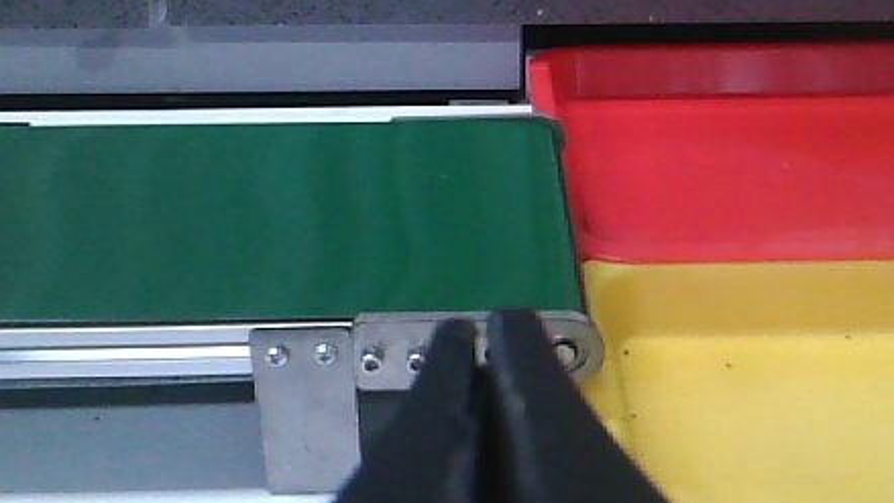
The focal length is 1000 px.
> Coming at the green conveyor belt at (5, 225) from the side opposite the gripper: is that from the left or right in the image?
Left.
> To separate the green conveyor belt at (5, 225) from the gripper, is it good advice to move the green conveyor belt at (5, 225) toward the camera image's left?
Yes.
